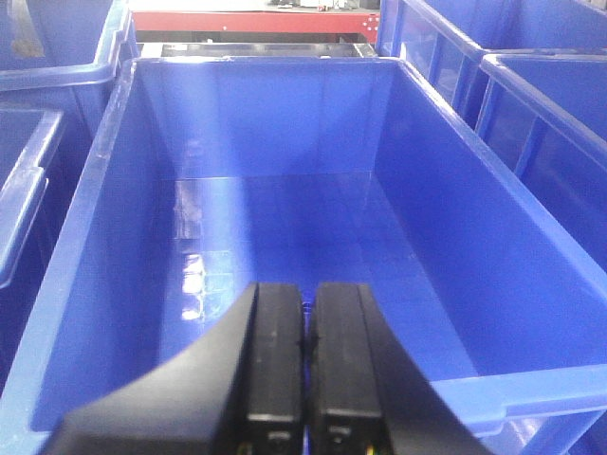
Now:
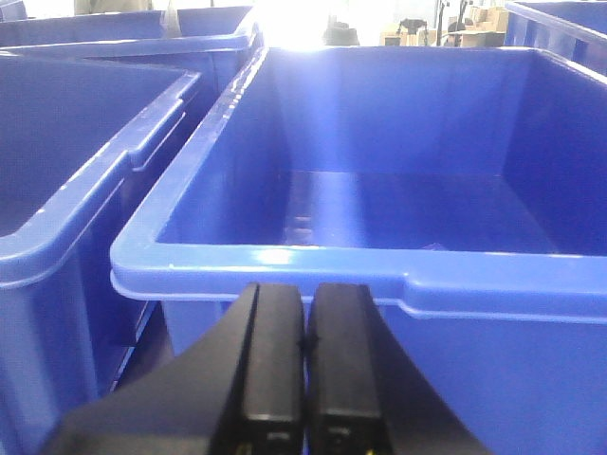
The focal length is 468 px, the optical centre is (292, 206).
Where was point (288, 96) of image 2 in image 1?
[164, 108]
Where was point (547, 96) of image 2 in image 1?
[407, 110]
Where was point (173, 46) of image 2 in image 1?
[26, 80]
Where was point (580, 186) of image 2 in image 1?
[432, 204]
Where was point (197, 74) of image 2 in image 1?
[58, 116]
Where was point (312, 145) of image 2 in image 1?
[195, 154]
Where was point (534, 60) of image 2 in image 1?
[396, 71]
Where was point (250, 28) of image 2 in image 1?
[113, 47]
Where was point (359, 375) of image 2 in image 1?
on the gripper
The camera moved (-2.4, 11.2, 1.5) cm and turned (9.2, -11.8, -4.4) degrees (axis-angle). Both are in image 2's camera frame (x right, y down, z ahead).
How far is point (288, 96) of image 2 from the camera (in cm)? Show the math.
Match in image 1: (164, 108)
Lens distortion: small
With the camera's turn undone = (164, 108) rotated by (-9.2, 11.8, 4.4) degrees = (270, 181)
Shift in y = 181 − 96 = 85 px
Pixels from centre = 181 − 206 = -25 px
Depth = (focal length × move down − pixels from centre × move ahead) / shift = (468 × 11.2 − (-25) × 1.5) / 85 = (5241.6 − (-37.5)) / 85 = 5279.1 / 85 = 62.1 cm
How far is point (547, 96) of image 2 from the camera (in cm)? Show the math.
Match in image 1: (407, 110)
Lens distortion: small
With the camera's turn undone = (407, 110) rotated by (-9.2, 11.8, 4.4) degrees = (518, 196)
Shift in y = 196 − 96 = 100 px
Pixels from centre = 196 − 206 = -10 px
Depth = (focal length × move down − pixels from centre × move ahead) / shift = (468 × 11.2 − (-10) × 1.5) / 100 = (5241.6 − (-15)) / 100 = 5256.6 / 100 = 52.6 cm
